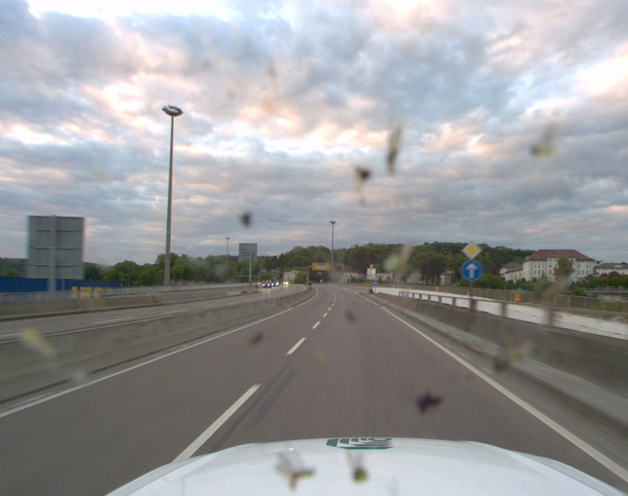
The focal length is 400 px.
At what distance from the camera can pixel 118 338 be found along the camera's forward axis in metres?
9.96

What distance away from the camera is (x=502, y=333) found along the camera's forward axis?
28.3 feet

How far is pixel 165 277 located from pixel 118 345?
2492 inches

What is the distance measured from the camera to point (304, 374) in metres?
7.08

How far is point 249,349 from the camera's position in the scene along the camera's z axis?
1024 centimetres

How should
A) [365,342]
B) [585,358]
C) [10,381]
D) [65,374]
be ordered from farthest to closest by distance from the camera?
[365,342]
[65,374]
[10,381]
[585,358]

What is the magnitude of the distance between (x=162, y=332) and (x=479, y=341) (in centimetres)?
883

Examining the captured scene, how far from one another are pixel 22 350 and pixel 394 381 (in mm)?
6321

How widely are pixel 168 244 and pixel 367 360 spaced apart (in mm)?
67338

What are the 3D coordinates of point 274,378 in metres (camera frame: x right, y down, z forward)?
(-0.64, 2.22, 6.84)

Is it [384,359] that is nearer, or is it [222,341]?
[384,359]

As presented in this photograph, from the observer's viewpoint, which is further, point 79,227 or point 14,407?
point 79,227

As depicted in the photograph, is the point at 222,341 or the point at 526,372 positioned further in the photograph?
the point at 222,341

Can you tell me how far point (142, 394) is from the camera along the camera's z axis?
242 inches

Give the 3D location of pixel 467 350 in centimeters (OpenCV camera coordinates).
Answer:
(362, 236, 889)

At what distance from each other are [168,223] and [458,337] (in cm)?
6728

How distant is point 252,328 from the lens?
1558cm

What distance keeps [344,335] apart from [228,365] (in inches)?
212

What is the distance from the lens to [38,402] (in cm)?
584

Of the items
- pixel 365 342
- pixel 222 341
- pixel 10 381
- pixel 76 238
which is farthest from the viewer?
pixel 76 238

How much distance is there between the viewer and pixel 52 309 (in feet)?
70.1

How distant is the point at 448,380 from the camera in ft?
20.3

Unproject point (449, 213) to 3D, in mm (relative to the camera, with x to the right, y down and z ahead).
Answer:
(4059, -995, 11719)
